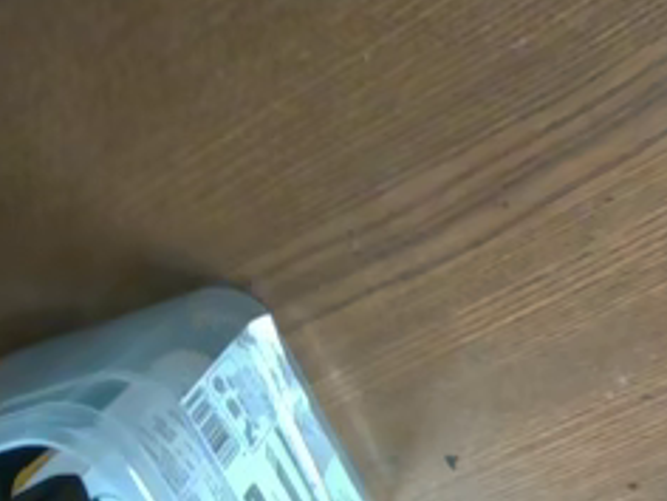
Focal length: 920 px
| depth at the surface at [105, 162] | 31.9 centimeters. |
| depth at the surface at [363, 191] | 29.1 centimeters. |
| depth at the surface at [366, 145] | 28.5 centimeters. |
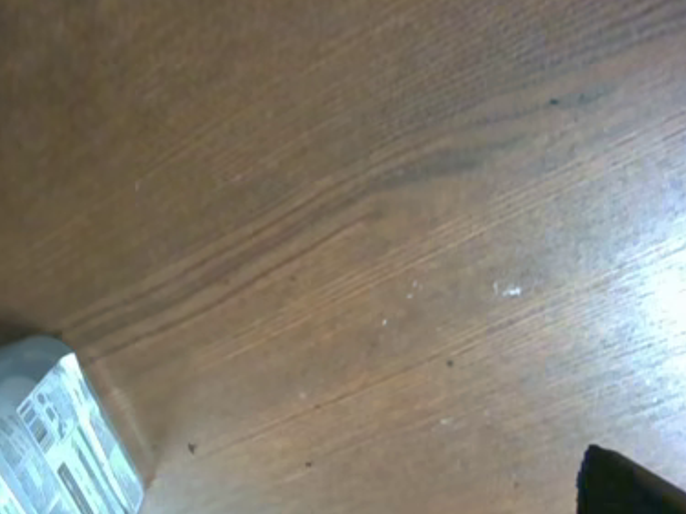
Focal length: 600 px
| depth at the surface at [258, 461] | 30.8 centimeters. |
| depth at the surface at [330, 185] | 26.4 centimeters. |
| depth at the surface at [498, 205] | 26.8 centimeters. |
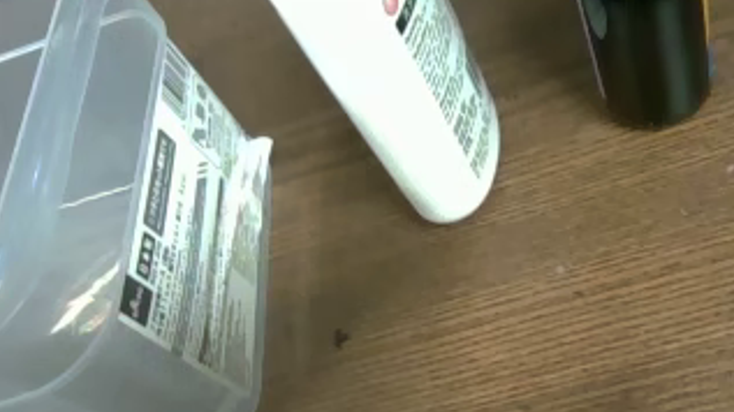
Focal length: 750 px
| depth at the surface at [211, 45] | 34.1 centimeters. |
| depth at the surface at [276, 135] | 29.2 centimeters. |
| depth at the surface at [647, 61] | 19.8 centimeters. |
